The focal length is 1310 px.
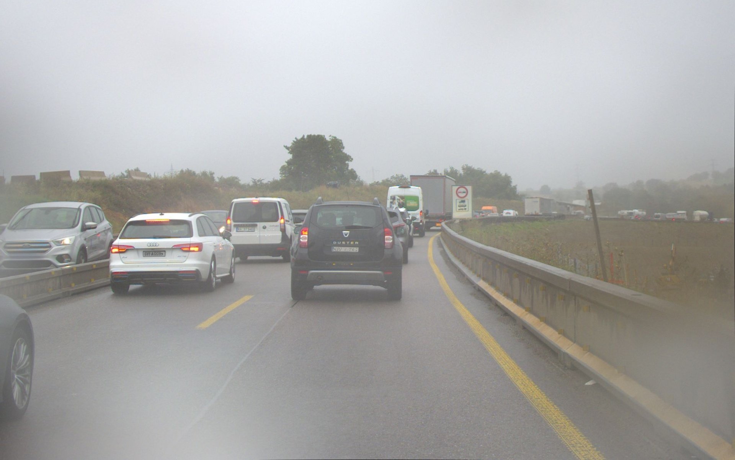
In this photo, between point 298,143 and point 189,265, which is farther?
point 189,265

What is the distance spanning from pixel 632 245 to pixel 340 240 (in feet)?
23.0

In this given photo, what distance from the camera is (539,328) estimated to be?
14274 mm

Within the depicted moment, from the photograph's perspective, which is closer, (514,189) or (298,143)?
(514,189)

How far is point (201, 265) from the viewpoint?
22.1 meters

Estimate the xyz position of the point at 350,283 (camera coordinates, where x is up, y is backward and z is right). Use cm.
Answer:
(-90, -2047, -23)

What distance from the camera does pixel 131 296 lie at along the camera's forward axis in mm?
21991

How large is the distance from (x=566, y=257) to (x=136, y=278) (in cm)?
992

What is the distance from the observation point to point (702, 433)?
748 centimetres

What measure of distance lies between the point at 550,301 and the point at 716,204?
79.9 inches

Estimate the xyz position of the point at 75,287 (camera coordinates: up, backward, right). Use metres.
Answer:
(-1.03, -22.07, -4.87)

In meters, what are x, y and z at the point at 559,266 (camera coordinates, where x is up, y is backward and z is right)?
(-0.45, -14.26, 2.11)

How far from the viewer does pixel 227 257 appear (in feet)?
77.0

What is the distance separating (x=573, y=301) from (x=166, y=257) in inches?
428

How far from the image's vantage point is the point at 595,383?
1092 centimetres

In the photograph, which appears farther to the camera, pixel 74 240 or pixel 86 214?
pixel 74 240

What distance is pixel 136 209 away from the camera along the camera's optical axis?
72.5 ft

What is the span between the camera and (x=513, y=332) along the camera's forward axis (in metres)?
14.3

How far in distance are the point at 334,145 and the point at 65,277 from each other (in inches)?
204

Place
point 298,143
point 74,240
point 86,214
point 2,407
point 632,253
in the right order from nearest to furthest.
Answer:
point 2,407 < point 632,253 < point 298,143 < point 86,214 < point 74,240

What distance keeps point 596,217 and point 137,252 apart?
10136 millimetres

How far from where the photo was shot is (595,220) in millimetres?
14210

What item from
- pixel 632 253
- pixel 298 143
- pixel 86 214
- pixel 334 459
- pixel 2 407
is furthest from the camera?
pixel 86 214
